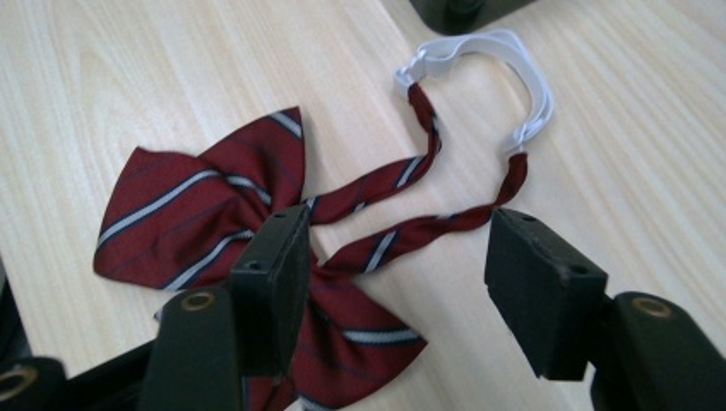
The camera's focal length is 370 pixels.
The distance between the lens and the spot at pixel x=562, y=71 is 18.5 centimetres.
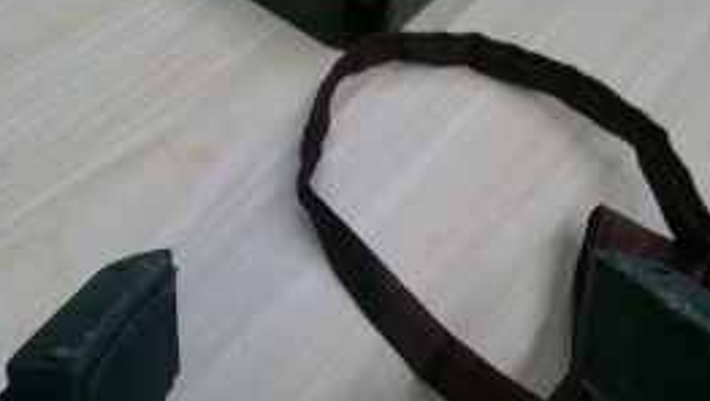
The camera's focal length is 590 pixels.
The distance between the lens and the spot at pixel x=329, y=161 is 19.5 centimetres.
